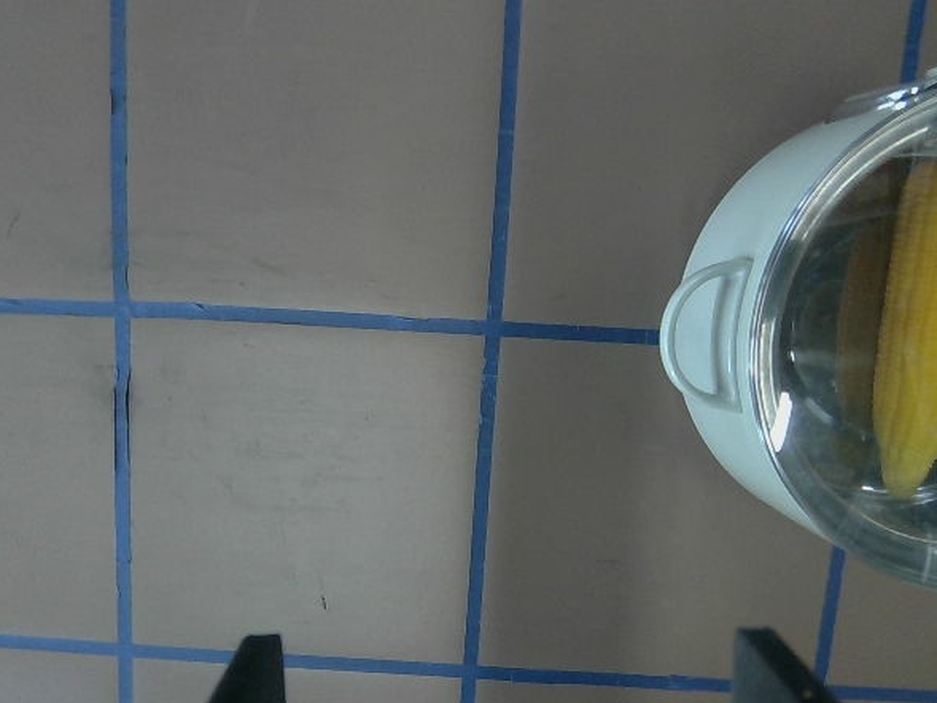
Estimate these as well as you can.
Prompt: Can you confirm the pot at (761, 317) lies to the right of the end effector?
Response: Yes

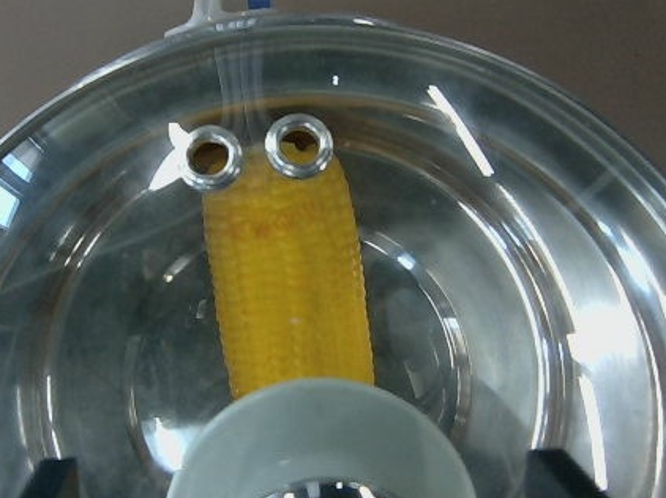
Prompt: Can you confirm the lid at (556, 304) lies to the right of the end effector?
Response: Yes

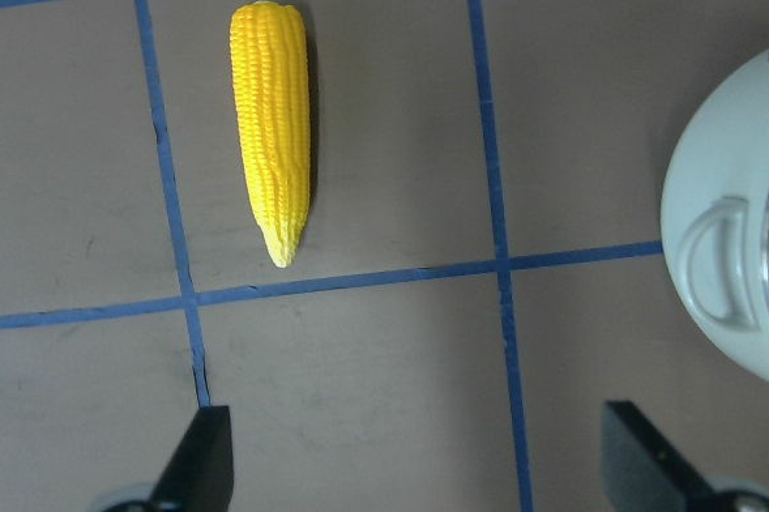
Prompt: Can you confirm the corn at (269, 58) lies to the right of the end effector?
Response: No

